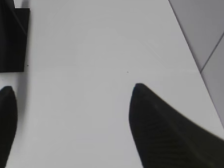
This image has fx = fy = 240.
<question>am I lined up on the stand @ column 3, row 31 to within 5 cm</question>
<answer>no</answer>
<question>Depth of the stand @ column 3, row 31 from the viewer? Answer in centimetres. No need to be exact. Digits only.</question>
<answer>39</answer>
